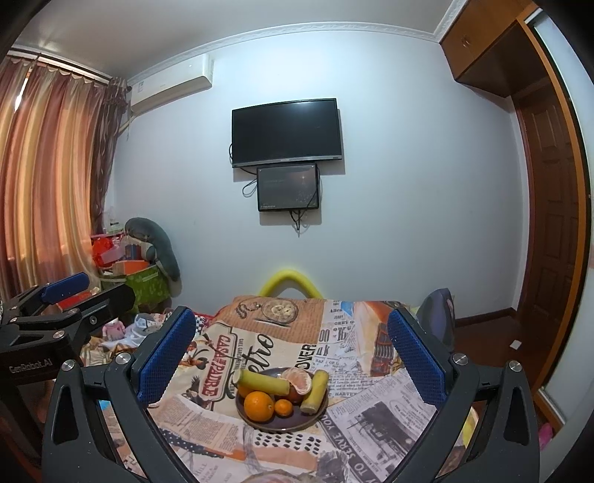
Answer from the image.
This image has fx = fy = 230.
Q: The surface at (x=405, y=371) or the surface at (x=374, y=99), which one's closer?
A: surface at (x=405, y=371)
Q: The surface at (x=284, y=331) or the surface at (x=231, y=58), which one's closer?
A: surface at (x=284, y=331)
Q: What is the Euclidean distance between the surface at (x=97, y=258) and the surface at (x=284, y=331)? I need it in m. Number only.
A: 1.57
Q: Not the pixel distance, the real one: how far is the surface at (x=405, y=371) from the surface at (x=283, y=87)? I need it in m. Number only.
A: 1.75
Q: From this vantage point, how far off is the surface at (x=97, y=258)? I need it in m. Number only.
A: 1.28
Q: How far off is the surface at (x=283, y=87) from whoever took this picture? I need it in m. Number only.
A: 1.37
